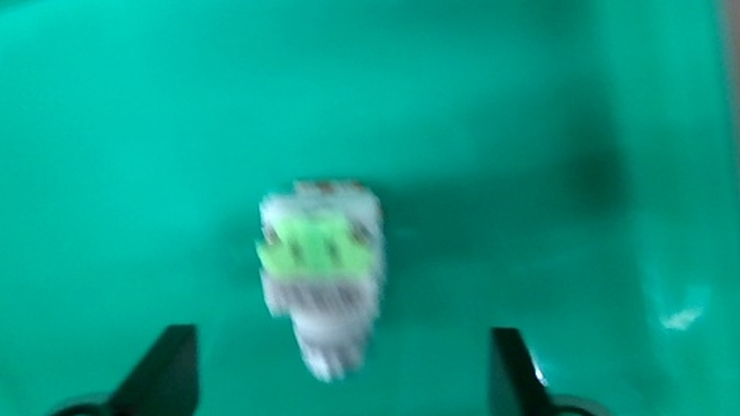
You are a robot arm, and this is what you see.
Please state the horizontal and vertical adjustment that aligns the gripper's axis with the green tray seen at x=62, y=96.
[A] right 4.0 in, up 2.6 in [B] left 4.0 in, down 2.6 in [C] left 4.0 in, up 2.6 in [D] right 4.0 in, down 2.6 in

C

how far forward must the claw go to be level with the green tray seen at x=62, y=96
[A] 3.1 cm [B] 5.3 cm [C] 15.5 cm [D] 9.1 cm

B

